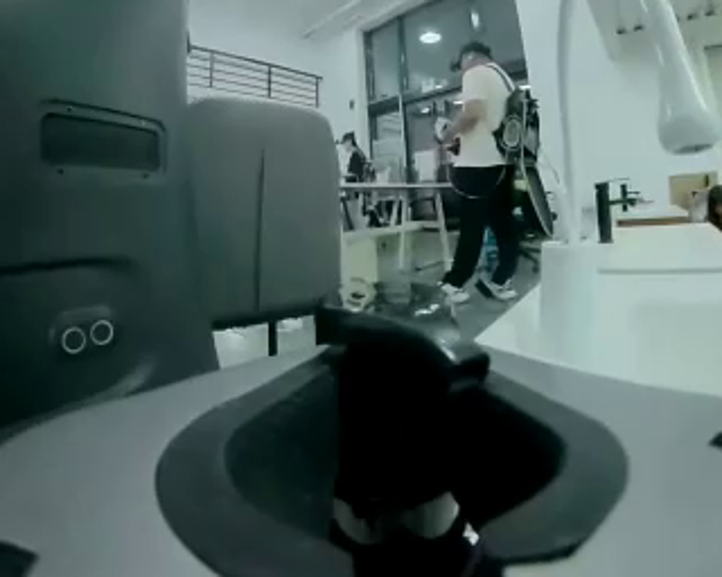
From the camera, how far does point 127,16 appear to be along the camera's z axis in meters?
0.215

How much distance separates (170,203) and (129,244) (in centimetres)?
6.4

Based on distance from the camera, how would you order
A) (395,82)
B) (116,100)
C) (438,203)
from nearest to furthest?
(116,100) < (438,203) < (395,82)

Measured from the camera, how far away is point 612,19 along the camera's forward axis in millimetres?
2251

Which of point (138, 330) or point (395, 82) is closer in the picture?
point (138, 330)

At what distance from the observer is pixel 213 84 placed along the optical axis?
4.467 metres

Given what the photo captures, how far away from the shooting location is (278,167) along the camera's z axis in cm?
57.5

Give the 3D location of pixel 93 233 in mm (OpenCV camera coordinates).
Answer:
(-221, -32, 243)

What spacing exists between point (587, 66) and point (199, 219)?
187.44 inches

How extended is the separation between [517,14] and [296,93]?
409.7 cm

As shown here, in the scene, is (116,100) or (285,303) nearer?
(116,100)

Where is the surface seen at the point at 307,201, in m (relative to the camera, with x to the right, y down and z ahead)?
(-0.105, -0.165, 0.643)

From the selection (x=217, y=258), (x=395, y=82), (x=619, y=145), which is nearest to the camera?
(x=217, y=258)

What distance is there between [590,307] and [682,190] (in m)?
4.481

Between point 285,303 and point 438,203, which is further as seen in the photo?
point 438,203

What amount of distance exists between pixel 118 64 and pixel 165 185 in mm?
125

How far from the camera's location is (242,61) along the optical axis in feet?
15.212

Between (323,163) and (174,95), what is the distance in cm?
35.7

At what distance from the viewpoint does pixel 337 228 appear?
718 mm

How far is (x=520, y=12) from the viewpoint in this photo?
3.276 metres

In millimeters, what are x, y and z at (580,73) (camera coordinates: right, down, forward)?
(2815, -2541, 3158)

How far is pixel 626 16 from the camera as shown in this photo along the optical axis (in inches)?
89.52

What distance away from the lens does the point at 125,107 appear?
243 millimetres
